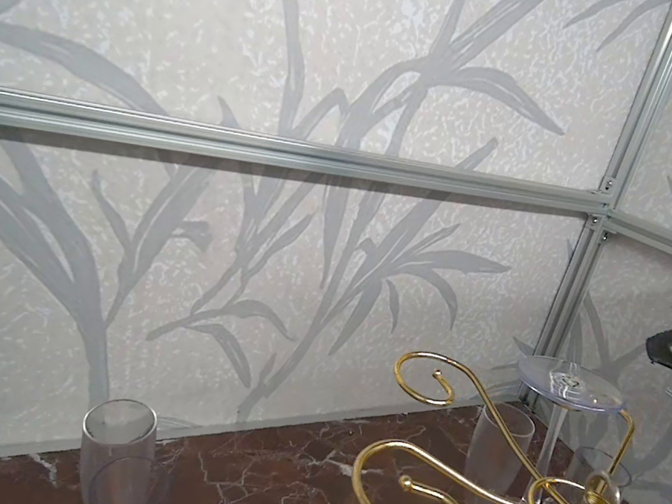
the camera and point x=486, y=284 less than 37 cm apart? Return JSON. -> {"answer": false}
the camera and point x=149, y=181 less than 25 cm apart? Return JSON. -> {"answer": false}
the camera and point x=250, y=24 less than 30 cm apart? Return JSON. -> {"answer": false}
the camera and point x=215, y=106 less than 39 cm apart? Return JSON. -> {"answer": false}
